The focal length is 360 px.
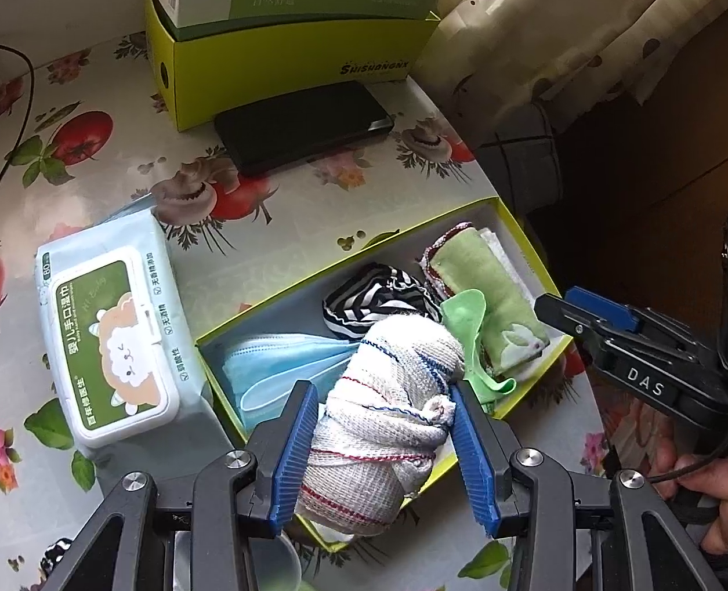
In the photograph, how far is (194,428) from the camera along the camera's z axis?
157 mm

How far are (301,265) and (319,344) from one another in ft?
0.233

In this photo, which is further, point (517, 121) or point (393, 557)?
point (517, 121)

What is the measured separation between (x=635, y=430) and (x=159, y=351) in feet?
3.524

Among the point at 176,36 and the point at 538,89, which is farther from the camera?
the point at 538,89

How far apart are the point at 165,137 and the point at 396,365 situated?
28.4 centimetres

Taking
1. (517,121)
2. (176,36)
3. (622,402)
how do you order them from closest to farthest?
1. (176,36)
2. (517,121)
3. (622,402)

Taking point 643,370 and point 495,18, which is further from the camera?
point 495,18

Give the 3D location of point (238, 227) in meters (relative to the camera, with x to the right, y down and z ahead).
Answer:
(-0.095, -0.052, 0.255)

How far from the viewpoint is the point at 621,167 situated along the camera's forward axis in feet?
2.239

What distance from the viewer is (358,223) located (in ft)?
0.952

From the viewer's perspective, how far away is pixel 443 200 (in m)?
0.330

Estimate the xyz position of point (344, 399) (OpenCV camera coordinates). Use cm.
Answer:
(-0.6, 3.2, 10.8)

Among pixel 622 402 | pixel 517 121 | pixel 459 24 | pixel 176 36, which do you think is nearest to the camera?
pixel 176 36

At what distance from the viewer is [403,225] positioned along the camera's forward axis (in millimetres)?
304

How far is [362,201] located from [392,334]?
0.205 metres

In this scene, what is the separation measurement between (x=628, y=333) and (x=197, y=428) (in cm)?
23.5

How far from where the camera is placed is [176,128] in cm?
26.2

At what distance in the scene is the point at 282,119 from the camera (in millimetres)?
288

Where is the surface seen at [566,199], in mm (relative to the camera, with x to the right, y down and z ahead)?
(531, -256, 808)

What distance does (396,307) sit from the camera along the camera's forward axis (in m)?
0.239

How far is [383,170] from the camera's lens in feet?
1.042

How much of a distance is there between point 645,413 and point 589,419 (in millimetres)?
737
